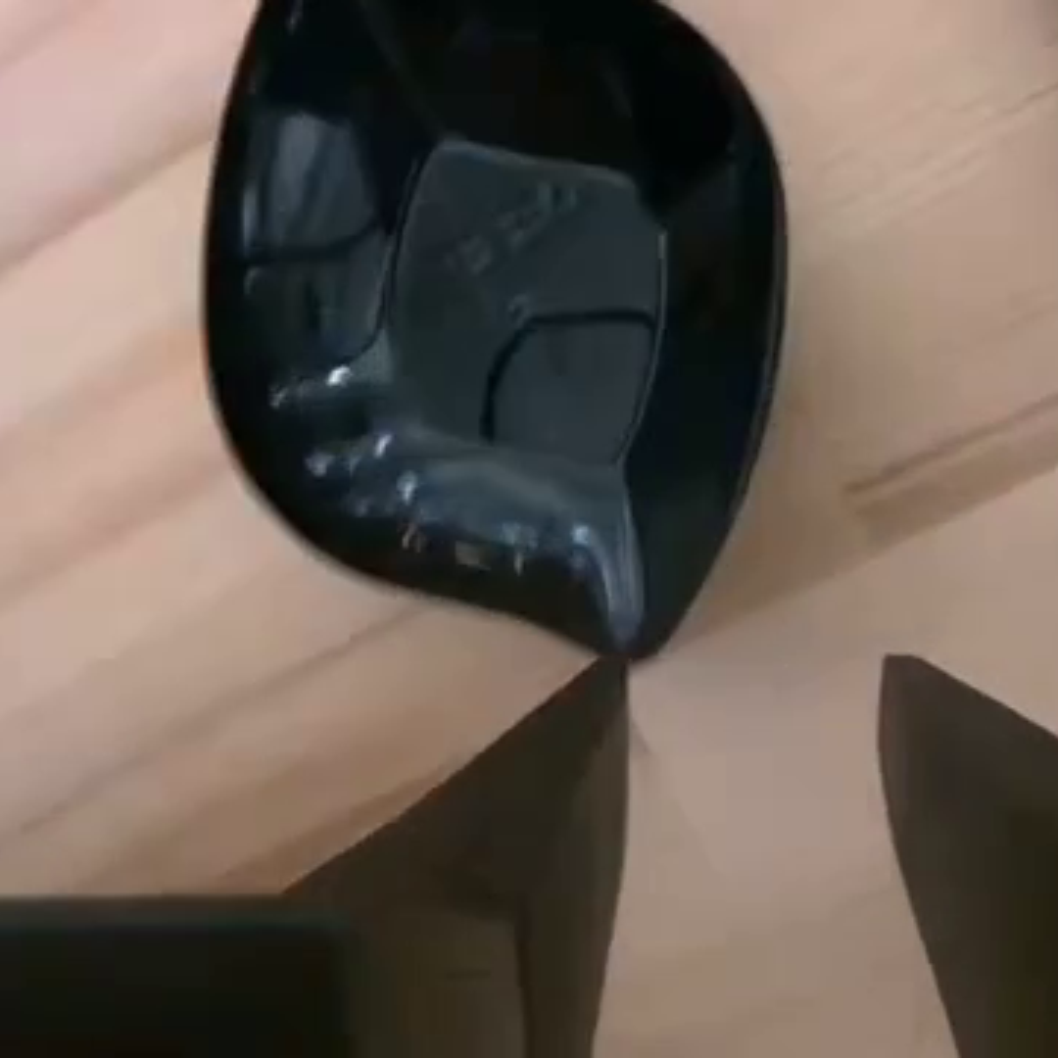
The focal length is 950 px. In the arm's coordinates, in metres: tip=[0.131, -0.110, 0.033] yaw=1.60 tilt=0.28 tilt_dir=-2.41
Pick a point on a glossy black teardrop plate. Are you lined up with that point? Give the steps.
Glossy black teardrop plate: pixel (498, 192)
Spot straight below the gripper: (789, 607)
Offset right in the picture ≈ -0.045 m
Offset up in the picture ≈ 0.064 m
Picture right, in the arm's axes = (cos(yaw), sin(yaw)) = (cos(1.60), sin(1.60)) = (-0.029, 1.000)
Picture up, in the arm's axes = (-sin(yaw), cos(yaw)) = (-1.000, -0.029)
Move = offset right × picture right + offset up × picture up = -0.045 × (-0.029, 1.000) + 0.064 × (-1.000, -0.029) = (-0.063, -0.047) m
Target = tip + move = (0.131, -0.110) + (-0.063, -0.047) = (0.068, -0.157) m
Length of the move = √((-0.063)² + (-0.047)²) = 0.079 m
Lined up (within 0.02 m)? 0.079 ≥ 0.02, so no
